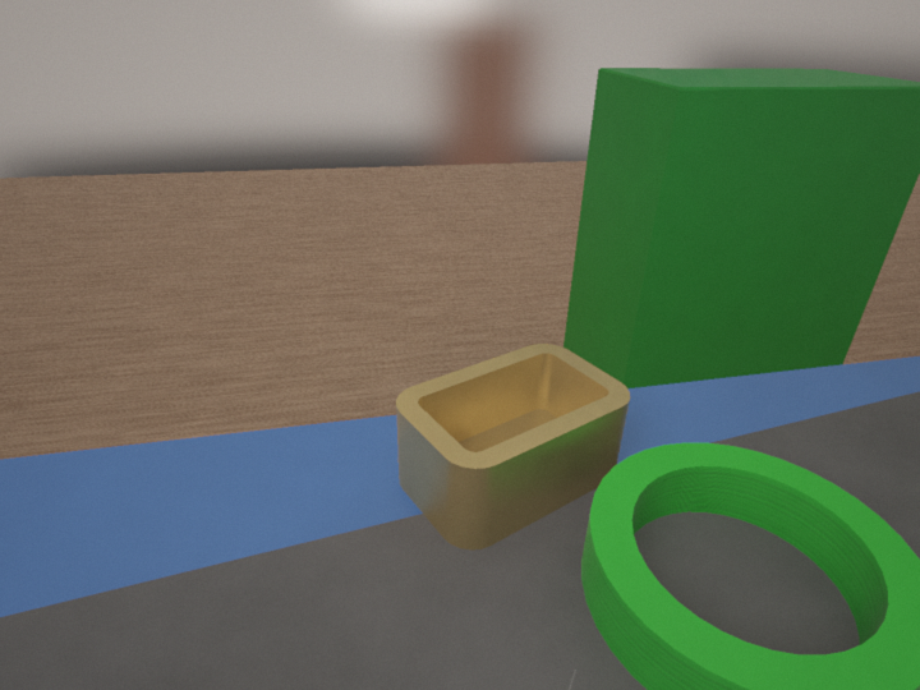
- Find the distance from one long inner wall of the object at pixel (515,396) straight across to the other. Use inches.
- Around 1.6in
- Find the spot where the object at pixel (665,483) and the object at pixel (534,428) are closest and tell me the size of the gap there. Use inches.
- Around 0.4in
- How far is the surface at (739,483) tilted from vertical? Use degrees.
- Around 0 degrees
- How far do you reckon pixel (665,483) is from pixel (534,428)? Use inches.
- Around 2.2in
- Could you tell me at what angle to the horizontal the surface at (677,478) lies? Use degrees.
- Around 90 degrees
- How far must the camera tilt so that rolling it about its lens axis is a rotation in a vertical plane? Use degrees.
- Around 30 degrees
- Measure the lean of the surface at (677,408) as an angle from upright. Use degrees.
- Around 90 degrees
